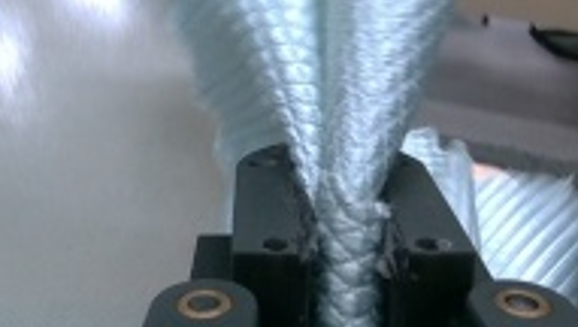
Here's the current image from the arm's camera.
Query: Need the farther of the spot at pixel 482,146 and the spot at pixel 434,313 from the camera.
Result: the spot at pixel 482,146
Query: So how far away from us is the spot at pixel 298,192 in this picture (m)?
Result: 0.09 m
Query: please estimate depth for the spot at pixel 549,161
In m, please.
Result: 1.68 m
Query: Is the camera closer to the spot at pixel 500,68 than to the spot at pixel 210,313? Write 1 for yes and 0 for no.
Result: 0
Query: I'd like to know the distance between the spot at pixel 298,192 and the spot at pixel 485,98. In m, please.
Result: 1.92 m
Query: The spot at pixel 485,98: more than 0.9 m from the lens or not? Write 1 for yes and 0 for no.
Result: 1
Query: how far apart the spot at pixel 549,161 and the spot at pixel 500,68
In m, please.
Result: 0.49 m
